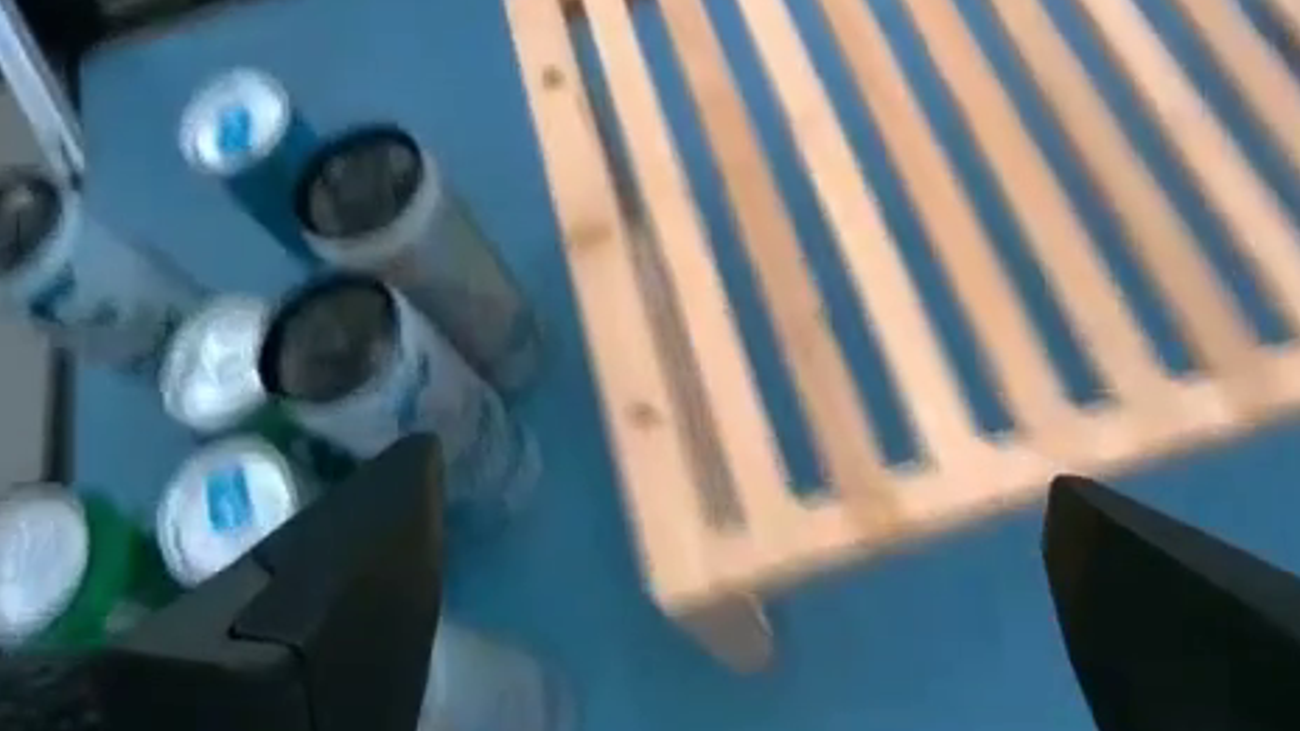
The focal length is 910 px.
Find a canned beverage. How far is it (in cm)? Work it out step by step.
Position in the image: (26, 250)
Opposite edges: (34, 323), (95, 222)
Apparent size = sqrt((95 - 34)^2 + (323 - 222)^2) = 118 px
Physical size: about 4.8 cm
Depth = focal length * physical size / apparent size = 910 * 4.8 / 118 = 37.0 cm
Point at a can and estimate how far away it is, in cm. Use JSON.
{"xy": [388, 228], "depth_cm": 32.8}
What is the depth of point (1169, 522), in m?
0.088
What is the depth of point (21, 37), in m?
0.566
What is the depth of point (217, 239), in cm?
53.7
